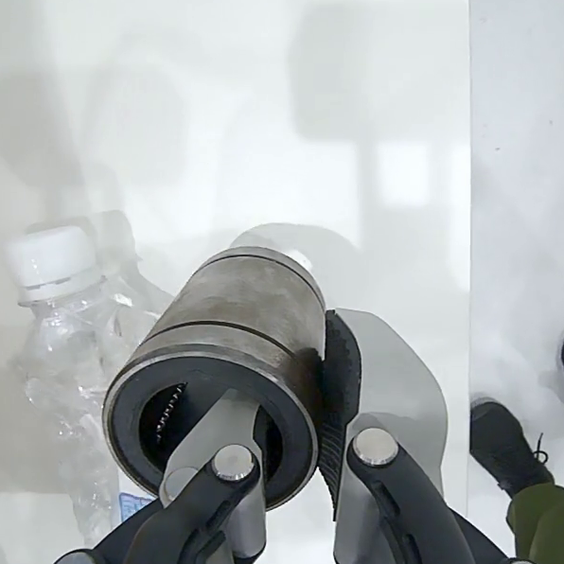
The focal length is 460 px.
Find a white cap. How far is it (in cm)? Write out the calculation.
Pixel: (55, 262)
Endpoints: (44, 230), (63, 295)
Size in pixels = √((63 − 44)² + (295 − 230)²) = 68 px
True size ≈ 2.4 cm
Distance from the camera = focal length × true size / size in pixels = 460 × 2.4 / 68 = 16.2 cm
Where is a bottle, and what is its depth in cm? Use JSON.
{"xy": [89, 318], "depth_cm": 18.2}
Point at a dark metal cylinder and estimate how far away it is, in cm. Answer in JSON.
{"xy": [244, 325], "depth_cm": 10.7}
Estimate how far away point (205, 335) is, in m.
0.102
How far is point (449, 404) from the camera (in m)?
0.200
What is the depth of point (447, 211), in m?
0.168
